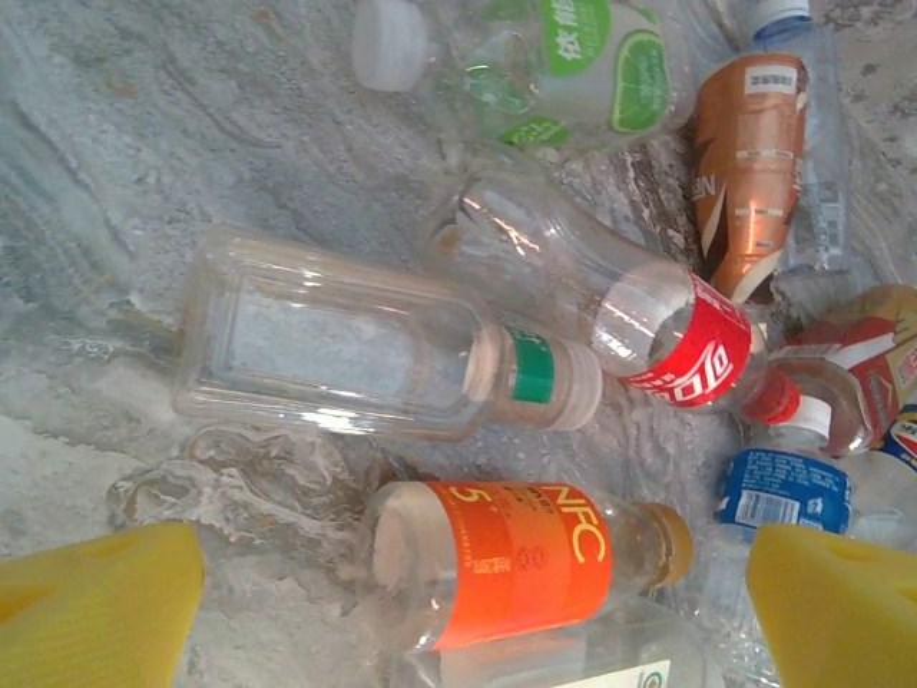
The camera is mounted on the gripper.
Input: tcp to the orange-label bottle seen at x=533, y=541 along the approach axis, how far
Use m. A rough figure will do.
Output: 0.08 m
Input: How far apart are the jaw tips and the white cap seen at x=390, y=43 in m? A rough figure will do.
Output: 0.18 m
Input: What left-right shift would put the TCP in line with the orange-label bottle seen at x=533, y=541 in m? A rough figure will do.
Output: 0.02 m to the right
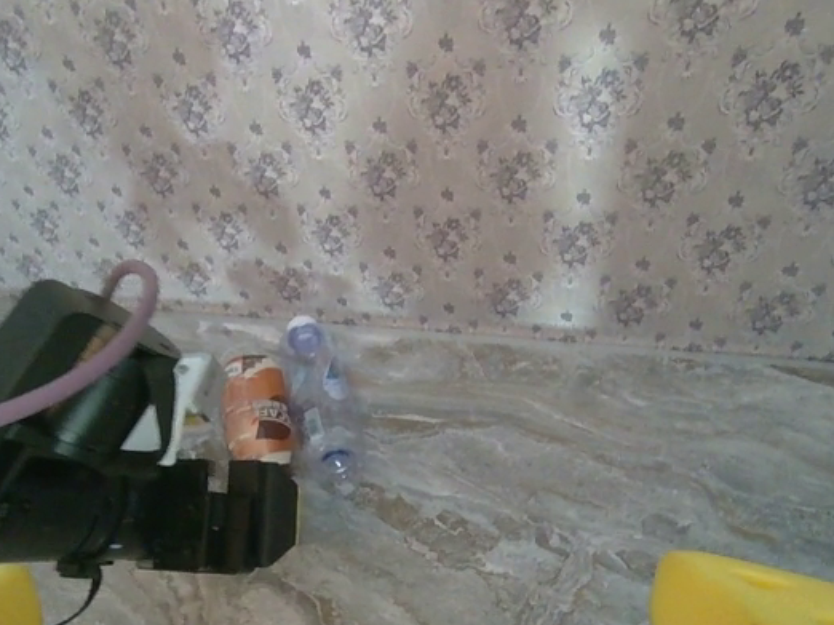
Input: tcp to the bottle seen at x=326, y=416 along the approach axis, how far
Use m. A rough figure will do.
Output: 0.37 m
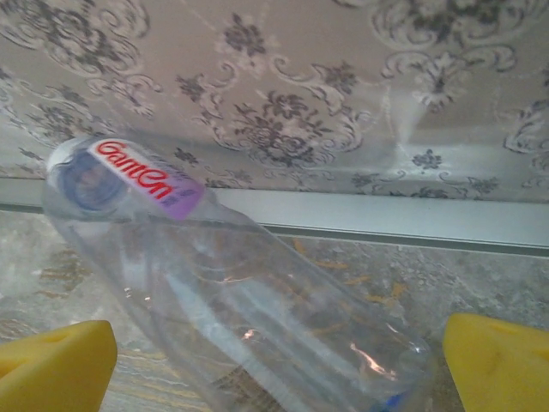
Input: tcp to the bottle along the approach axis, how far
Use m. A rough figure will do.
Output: 0.05 m
